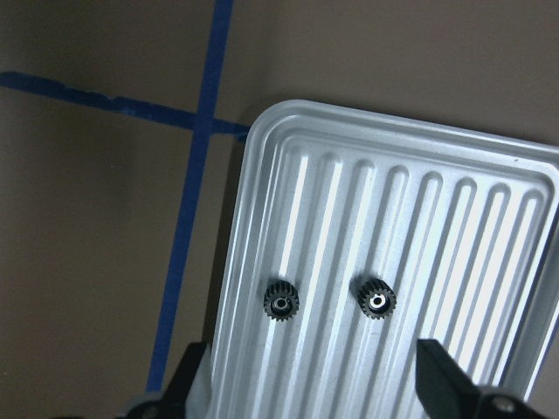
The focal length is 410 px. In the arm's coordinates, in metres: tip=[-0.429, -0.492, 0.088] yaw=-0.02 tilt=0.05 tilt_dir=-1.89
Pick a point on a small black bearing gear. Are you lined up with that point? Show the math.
Small black bearing gear: pixel (280, 297)
Where the gripper would land: (302, 279)
Error right in the picture ≈ -0.014 m
Error up in the picture ≈ -0.007 m
Picture right, in the arm's axes = (cos(yaw), sin(yaw)) = (cos(-0.02), sin(-0.02)) = (1.000, -0.020)
Picture up, in the arm's axes = (-sin(yaw), cos(yaw)) = (0.020, 1.000)
Move = error right · picture right + error up · picture up = -0.014 · (1.000, -0.020) + (-0.007) · (0.020, 1.000) = (-0.014, -0.007) m
Target = tip + move = (-0.429, -0.492) + (-0.014, -0.007) = (-0.443, -0.499) m
Distance to move = √((-0.014)² + (-0.007)²) = 0.016 m
Lined up (within 0.02 m)? 0.016 < 0.02, so yes
